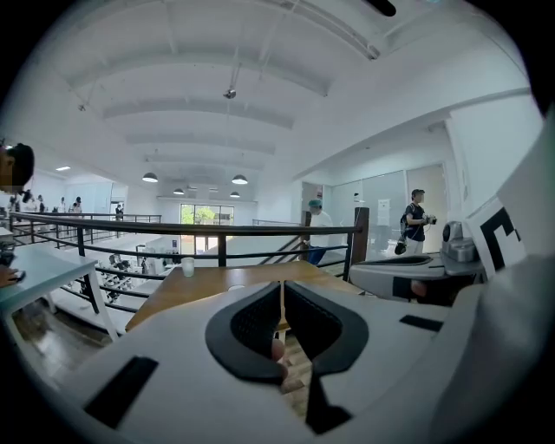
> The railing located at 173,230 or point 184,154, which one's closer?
railing located at 173,230
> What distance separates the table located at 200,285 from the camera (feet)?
1.9
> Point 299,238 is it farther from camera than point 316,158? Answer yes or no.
yes
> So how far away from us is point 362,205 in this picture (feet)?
12.1
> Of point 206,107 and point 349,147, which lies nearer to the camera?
point 349,147
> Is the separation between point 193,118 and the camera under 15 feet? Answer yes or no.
yes
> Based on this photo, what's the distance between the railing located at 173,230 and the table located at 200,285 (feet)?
1.6
